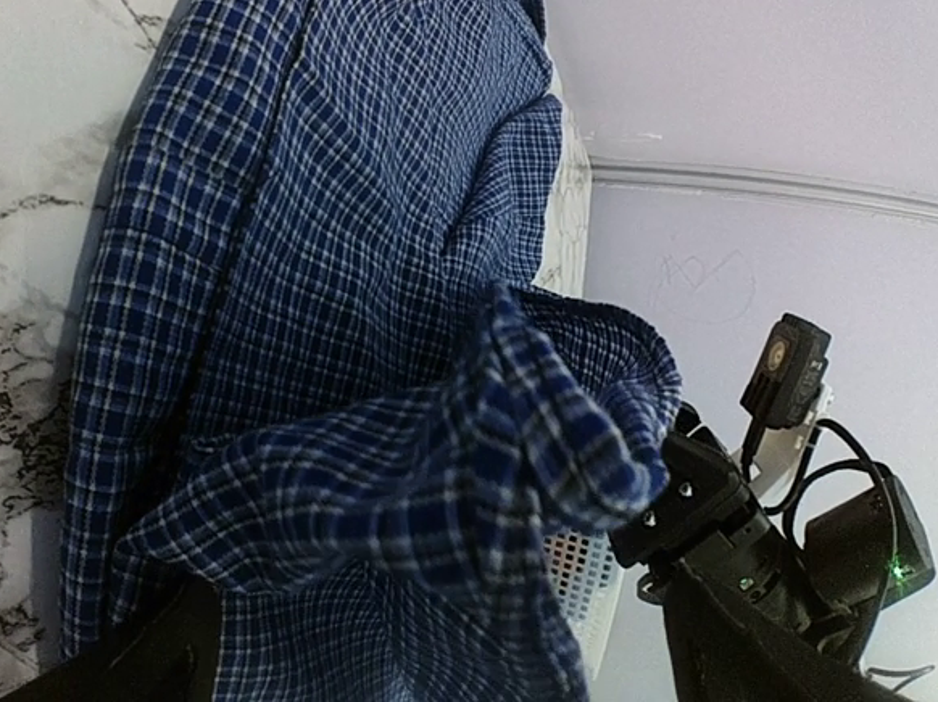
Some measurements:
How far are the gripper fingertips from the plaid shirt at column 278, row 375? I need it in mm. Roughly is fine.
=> 70
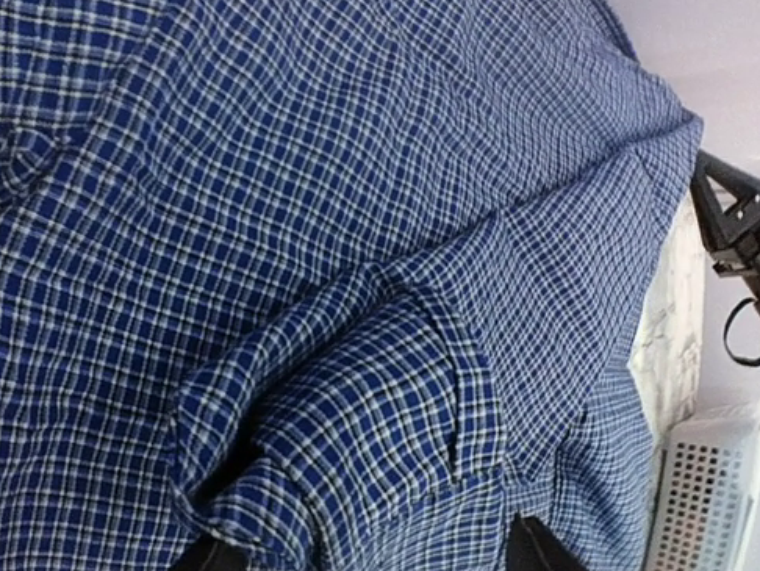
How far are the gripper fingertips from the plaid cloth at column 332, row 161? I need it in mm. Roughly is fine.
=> 122
